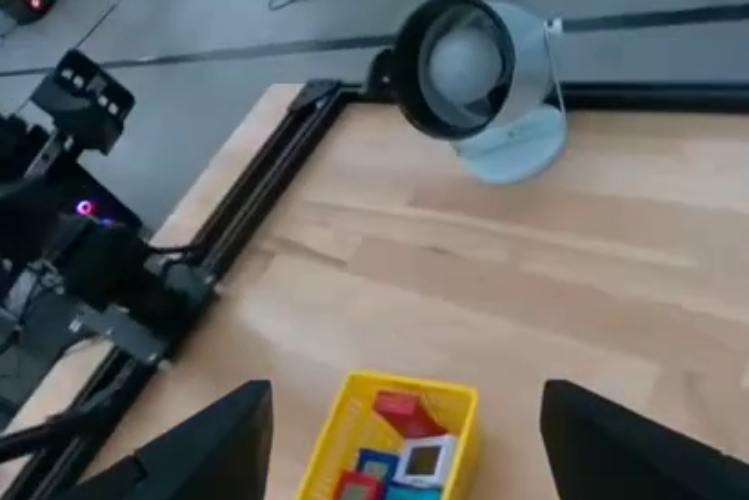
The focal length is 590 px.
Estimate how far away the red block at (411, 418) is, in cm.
45.2
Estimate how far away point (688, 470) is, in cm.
7.0
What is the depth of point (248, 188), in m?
0.764
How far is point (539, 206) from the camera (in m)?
0.541
